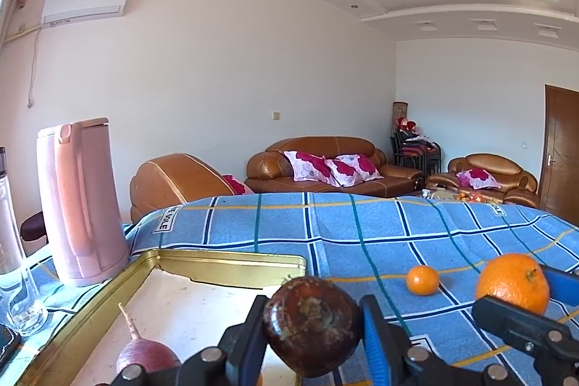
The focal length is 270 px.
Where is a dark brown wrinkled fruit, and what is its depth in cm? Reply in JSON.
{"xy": [312, 326], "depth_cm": 9.6}
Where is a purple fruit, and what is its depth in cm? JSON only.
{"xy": [147, 355], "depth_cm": 13.7}
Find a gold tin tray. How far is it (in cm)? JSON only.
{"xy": [216, 261], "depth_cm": 29.0}
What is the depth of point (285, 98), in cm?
277.5
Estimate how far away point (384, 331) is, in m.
0.090
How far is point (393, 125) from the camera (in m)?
4.251
